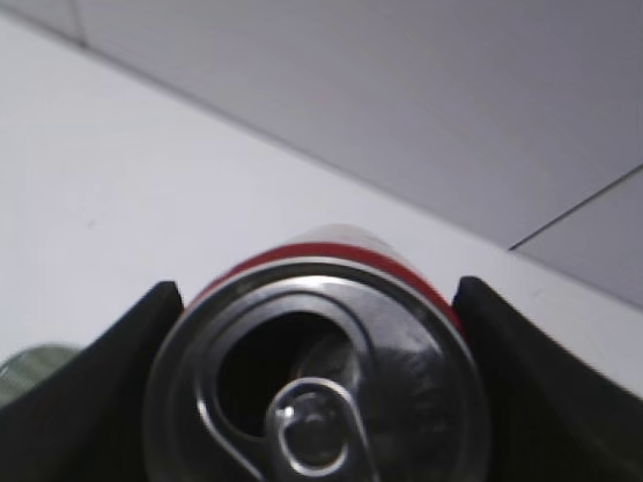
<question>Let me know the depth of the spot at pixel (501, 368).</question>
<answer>9.4 cm</answer>
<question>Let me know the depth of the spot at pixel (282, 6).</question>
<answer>32.4 cm</answer>
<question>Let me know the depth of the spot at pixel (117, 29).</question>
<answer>41.1 cm</answer>
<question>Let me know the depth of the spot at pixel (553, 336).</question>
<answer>45.5 cm</answer>
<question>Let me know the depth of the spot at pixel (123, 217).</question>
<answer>41.3 cm</answer>
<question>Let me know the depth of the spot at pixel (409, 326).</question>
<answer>8.9 cm</answer>
